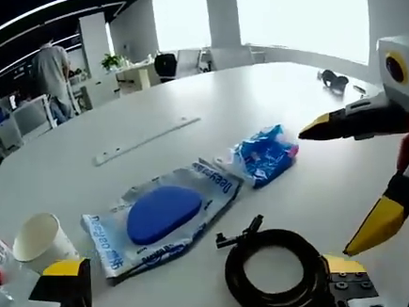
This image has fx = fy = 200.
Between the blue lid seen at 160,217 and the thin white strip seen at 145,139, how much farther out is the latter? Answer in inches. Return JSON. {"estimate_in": 8.8}
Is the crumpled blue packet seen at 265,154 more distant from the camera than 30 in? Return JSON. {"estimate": false}
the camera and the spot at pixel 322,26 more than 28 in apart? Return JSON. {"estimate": true}
